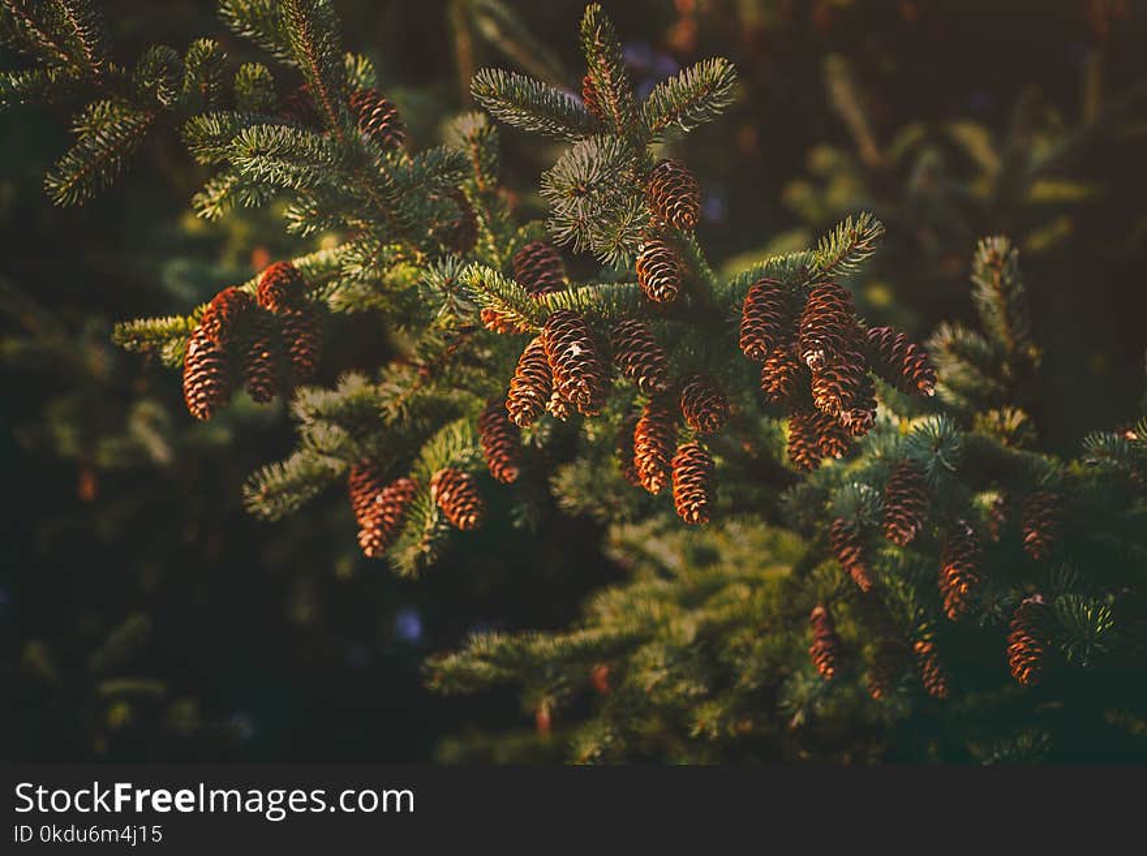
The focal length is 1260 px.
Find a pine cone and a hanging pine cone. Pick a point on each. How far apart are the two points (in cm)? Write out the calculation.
Pine cone: pixel (574, 358), depth ≈ 55.4 cm
Hanging pine cone: pixel (654, 443), depth ≈ 58.5 cm
Offset across the image ≈ 5.3 cm
Depth offset = 58.5 - 55.4 = 3.1 cm
Distance = √(offset across the image² + depth offset²) = √(5.3² + 3.1²) = 6.1 cm
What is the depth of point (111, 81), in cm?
59.7
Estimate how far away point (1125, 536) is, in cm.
66.3
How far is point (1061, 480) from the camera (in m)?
0.655
